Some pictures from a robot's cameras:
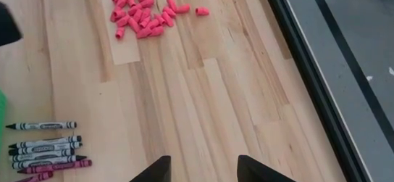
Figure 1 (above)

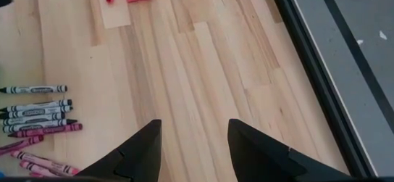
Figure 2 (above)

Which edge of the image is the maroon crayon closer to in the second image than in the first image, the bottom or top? top
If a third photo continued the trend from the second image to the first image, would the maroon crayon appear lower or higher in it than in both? lower
